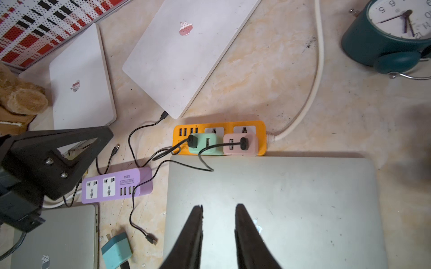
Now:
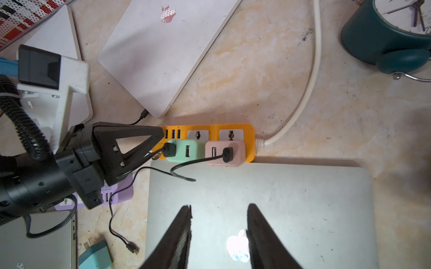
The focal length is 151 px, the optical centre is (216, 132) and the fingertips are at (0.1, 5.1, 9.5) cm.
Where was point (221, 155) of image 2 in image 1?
[239, 142]
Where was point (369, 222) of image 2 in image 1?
[375, 208]
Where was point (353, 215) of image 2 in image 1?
[360, 203]
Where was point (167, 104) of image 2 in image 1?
[185, 106]
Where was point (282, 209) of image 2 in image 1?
[292, 197]
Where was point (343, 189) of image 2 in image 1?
[348, 178]
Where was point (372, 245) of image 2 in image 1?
[379, 231]
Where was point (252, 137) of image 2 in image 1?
[264, 133]
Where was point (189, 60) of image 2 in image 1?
[205, 67]
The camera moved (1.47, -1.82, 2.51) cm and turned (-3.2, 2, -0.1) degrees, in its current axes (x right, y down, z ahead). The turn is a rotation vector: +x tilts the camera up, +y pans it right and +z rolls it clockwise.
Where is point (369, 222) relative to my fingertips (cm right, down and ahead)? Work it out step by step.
In image 1: (375, 208)
Lens distortion: small
With the camera's turn undone = (375, 208) rotated by (3.2, -2, 0.1) degrees = (360, 196)
Shift in y = 196 − 222 = -26 px
Pixels from centre = 196 − 132 = 64 px
Depth = (focal length × move down − pixels from centre × move ahead) / shift = (151 × (-1.82) − 64 × 2.51) / (-26) = (-274.82 − 160.64) / (-26) = -435.46 / (-26) = 16.7 cm
Right of the camera ≈ 17.0 cm
Down from the camera ≈ 9.3 cm
Offset = (right, down, depth) − fingertips = (17.0, 9.3, 16.7) − (0.1, 5.1, 9.5) = (16.9, 4.2, 7.2) cm
Between the fingers? no
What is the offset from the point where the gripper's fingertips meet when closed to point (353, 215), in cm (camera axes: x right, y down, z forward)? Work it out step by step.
In image 1: (360, 203)
Lens distortion: small
With the camera's turn undone = (360, 203) rotated by (3.2, -2, 0.1) degrees = (347, 191)
Shift in y = 191 − 215 = -24 px
Pixels from centre = 191 − 132 = 59 px
Depth = (focal length × move down − pixels from centre × move ahead) / shift = (151 × (-1.82) − 59 × 2.51) / (-24) = (-274.82 − 148.09) / (-24) = -422.91 / (-24) = 17.6 cm
Right of the camera ≈ 16.0 cm
Down from the camera ≈ 9.1 cm
Offset = (right, down, depth) − fingertips = (16.0, 9.1, 17.6) − (0.1, 5.1, 9.5) = (15.9, 4.0, 8.1) cm
Between the fingers? no
